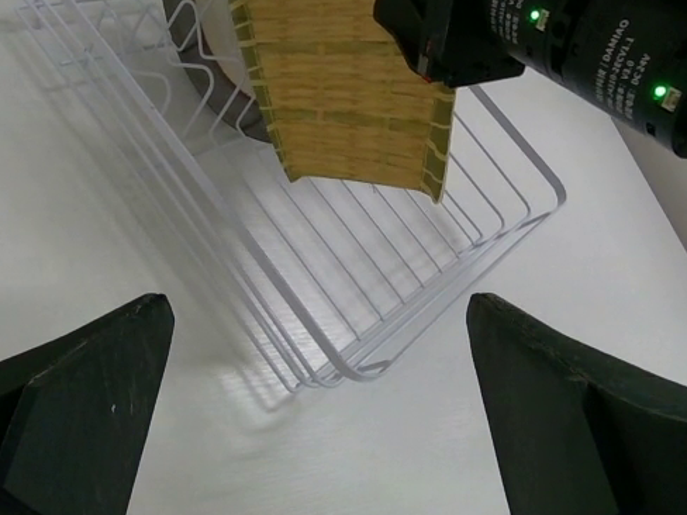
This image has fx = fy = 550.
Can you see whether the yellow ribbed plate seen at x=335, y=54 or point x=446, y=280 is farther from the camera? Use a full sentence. For the yellow ribbed plate seen at x=335, y=54 versus point x=446, y=280, the deeper object is point x=446, y=280.
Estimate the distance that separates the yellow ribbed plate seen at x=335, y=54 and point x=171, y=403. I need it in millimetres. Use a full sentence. The distance of the yellow ribbed plate seen at x=335, y=54 from point x=171, y=403 is about 241 millimetres.
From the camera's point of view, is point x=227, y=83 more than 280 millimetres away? Yes
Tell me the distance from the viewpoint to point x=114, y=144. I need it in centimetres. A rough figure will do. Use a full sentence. The range from the camera to point x=114, y=144 is 42 centimetres.
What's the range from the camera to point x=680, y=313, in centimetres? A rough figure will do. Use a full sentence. Seen from the camera, point x=680, y=313 lies at a depth of 71 centimetres.
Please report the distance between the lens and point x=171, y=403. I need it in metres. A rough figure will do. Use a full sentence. Along the camera's viewing axis, point x=171, y=403 is 0.35 metres out.
